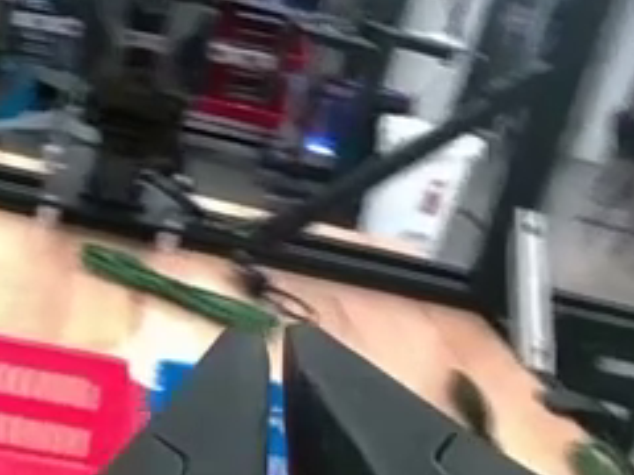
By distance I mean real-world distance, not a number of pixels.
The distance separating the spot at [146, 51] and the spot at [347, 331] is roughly two hundred eighty-two millimetres.
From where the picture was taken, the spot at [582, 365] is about eight hundred sixty-four millimetres away.
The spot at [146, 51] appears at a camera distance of five hundred fifty millimetres.
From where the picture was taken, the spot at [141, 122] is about seven hundred twenty-six millimetres away.
